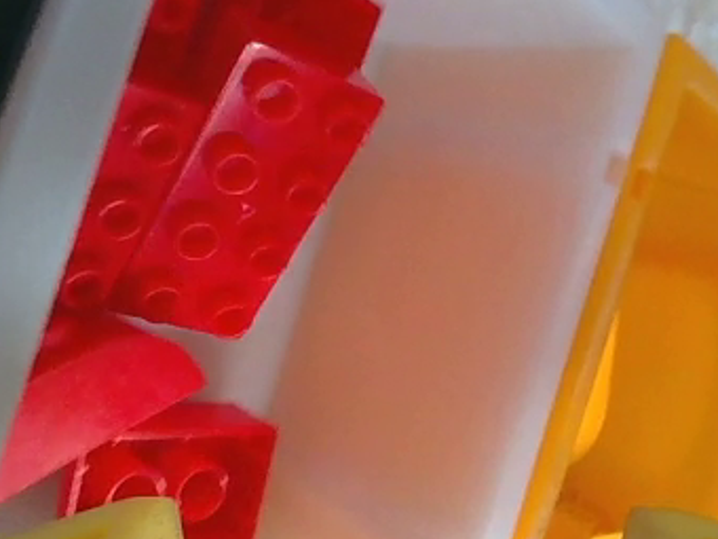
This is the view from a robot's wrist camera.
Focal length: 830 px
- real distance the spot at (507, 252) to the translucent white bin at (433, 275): 0.021 metres
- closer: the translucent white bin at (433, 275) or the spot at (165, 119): the spot at (165, 119)
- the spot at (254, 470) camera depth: 0.194 metres
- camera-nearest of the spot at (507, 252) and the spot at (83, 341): the spot at (83, 341)
